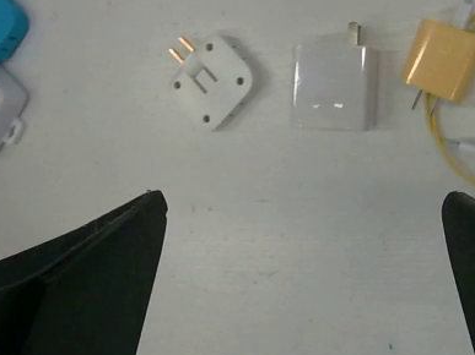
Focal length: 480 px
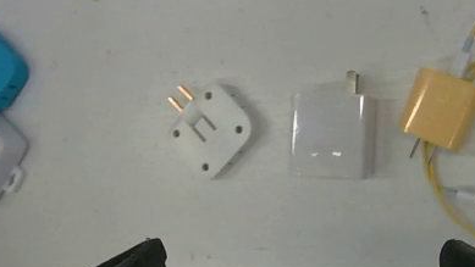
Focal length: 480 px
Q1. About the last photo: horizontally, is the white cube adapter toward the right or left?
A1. Right.

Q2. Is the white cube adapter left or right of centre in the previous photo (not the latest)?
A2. Right.

